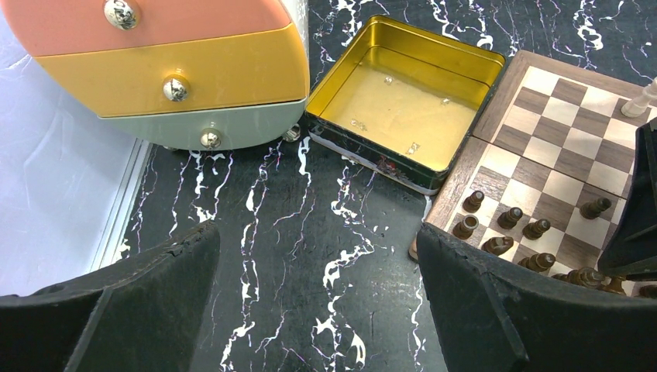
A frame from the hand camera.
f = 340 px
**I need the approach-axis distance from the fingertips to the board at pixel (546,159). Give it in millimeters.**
About 158 millimeters.

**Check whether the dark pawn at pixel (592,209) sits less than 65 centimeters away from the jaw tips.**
Yep.

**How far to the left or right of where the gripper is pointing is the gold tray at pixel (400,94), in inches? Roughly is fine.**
Right 4 inches.

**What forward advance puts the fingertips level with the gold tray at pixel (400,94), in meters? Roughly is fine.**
About 0.28 meters.

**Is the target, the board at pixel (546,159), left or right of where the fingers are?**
Right.

